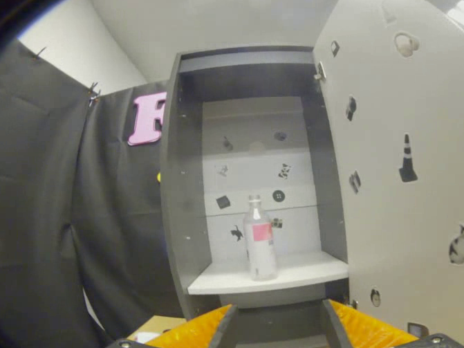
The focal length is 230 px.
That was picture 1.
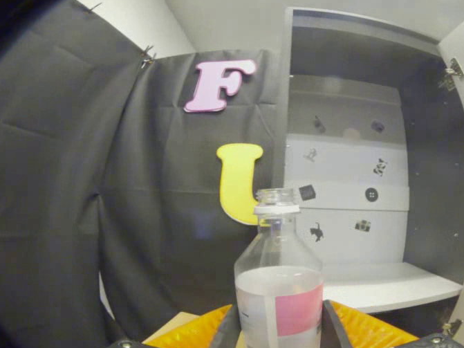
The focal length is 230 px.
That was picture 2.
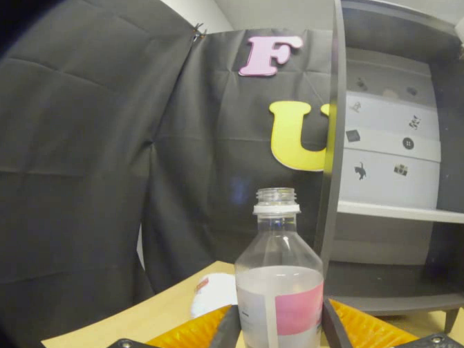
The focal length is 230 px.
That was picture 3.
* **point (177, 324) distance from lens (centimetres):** 40.6
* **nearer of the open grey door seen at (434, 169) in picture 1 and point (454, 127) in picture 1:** point (454, 127) in picture 1
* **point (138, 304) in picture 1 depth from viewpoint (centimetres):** 84.4
